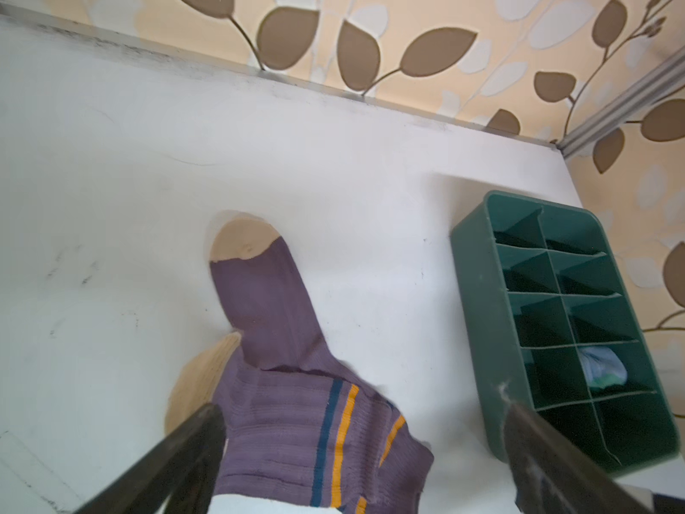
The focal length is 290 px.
Of pixel x=609, y=432 and pixel x=127, y=279, the one farther from the camera is pixel x=609, y=432.
Of pixel x=35, y=34 and pixel x=519, y=399, the more remote from the camera is pixel x=35, y=34.
A straight line from pixel x=609, y=432 to pixel x=283, y=354 would be 453 millimeters long.
The distance from the camera to pixel x=169, y=329 is 275 millimeters.
The vector from pixel x=127, y=279 to pixel x=35, y=34 has a length of 278 millimeters.
From the viewpoint of this photo, pixel x=283, y=354 is 290 millimeters away.
Looking through the camera, pixel x=252, y=297 is about 303 millimeters away.
The estimated distance from pixel x=519, y=399 to pixel x=169, y=329 is 347 millimeters.
